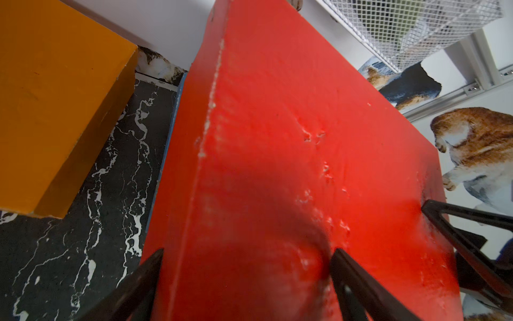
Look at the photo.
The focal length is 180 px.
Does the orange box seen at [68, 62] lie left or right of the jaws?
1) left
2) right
1
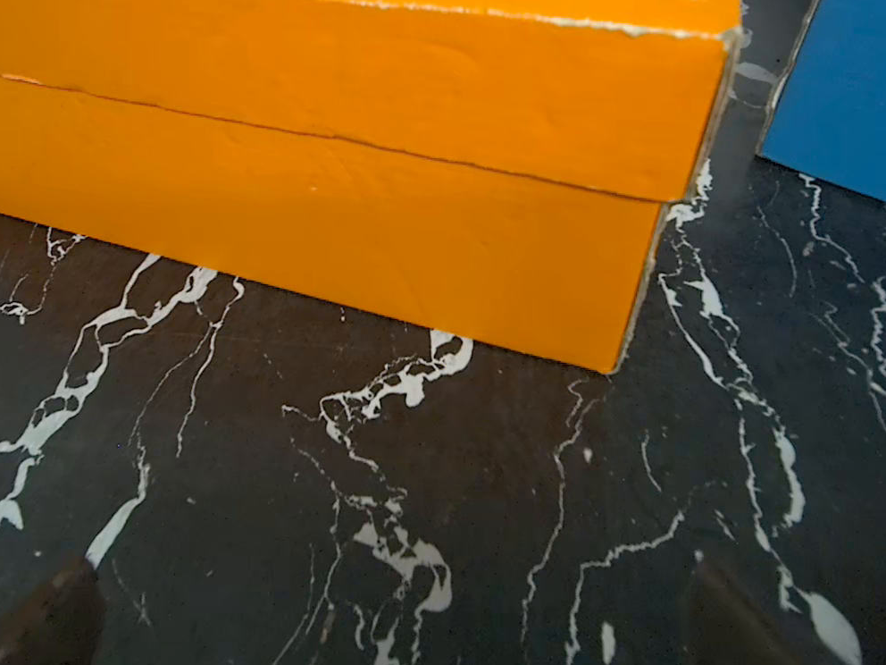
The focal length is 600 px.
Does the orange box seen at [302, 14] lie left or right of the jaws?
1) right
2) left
2
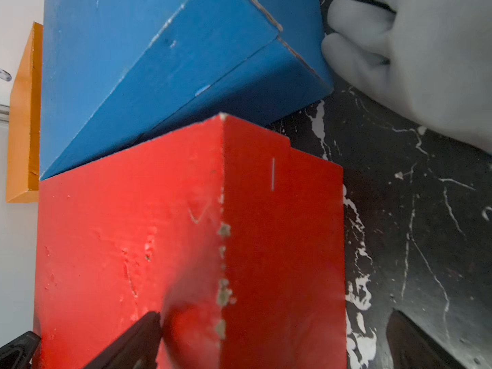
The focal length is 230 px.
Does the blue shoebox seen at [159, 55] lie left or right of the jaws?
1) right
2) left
2
